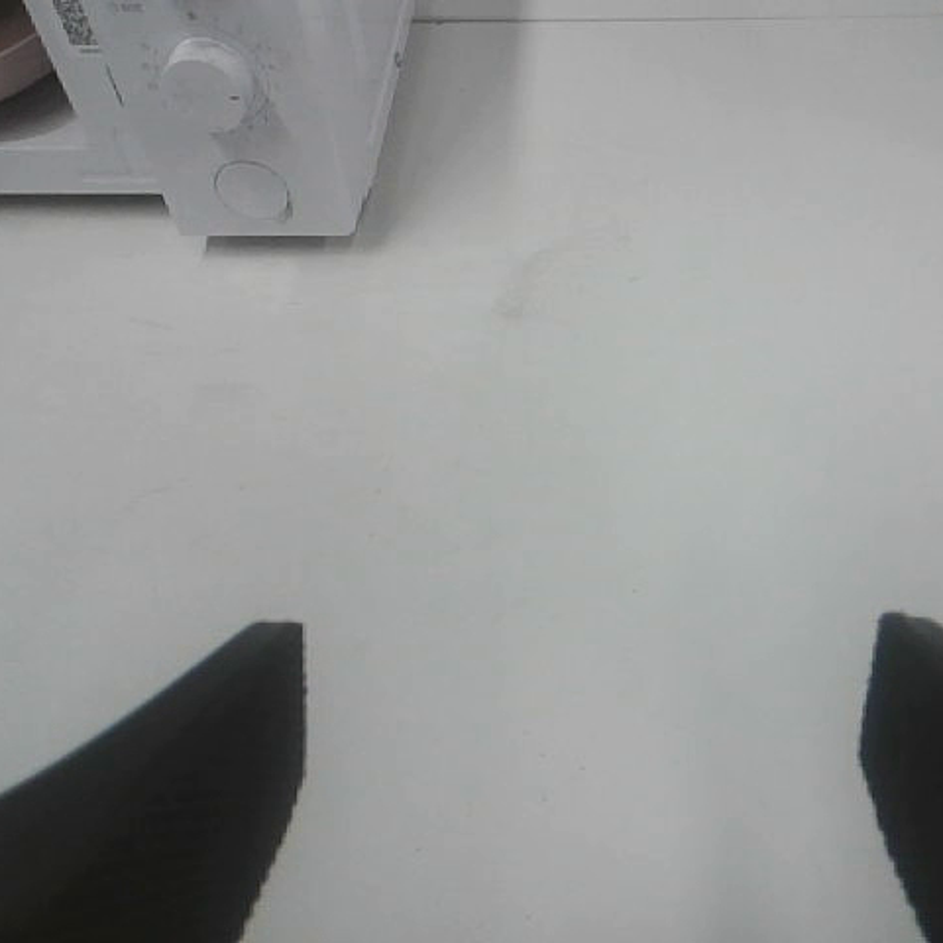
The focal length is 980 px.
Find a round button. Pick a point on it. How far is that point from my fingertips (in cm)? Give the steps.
Where the fingertips would meet: pixel (587, 687), depth ≈ 12.0 cm
Round button: pixel (252, 187), depth ≈ 46.5 cm
Ahead = object depth − fingertip depth = 46.5 − 12.0 = 34.5 cm
Right of the fingertips ≈ -15.7 cm
Down from the fingertips ≈ -14.6 cm
Straight-line distance = √(ahead² + right² + down²) = √(34.5² + (-15.7)² + (-14.6)²) = 40.6 cm
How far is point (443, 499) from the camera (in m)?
0.410
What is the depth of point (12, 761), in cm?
33.9
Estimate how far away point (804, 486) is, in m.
0.411
